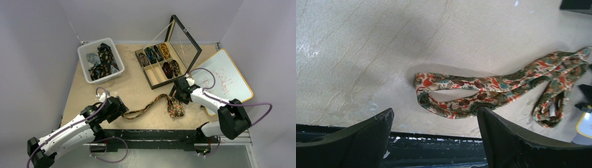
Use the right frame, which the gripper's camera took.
Sideways distance, fingertips to the black rail at (435, 150) in millimetres?
It's 11 mm left.
Looking down the gripper's axis, how far ahead of the tips is the black rail at (435, 150) in millimetres?
That'd be 11 mm.
